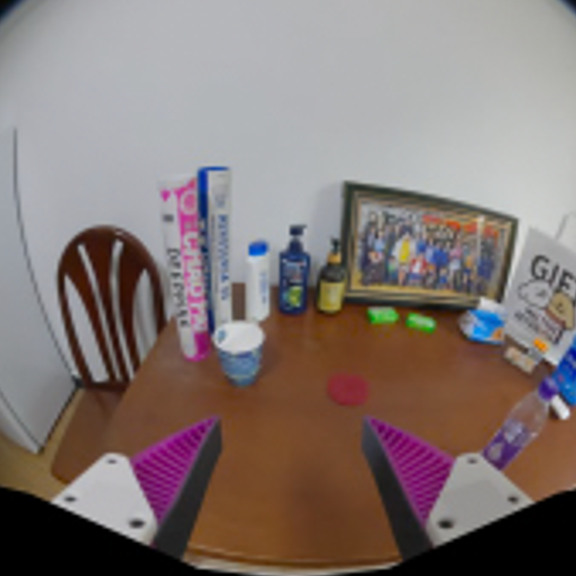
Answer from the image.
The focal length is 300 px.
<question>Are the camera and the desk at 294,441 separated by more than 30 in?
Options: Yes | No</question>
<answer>No</answer>
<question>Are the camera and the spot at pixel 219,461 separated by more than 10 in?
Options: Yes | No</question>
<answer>Yes</answer>
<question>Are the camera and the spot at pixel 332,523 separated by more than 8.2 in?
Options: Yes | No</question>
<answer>Yes</answer>
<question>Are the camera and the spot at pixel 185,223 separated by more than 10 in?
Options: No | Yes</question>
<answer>Yes</answer>
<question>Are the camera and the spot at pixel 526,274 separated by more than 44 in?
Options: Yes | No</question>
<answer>No</answer>
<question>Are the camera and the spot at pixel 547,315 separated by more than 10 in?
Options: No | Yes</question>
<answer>Yes</answer>
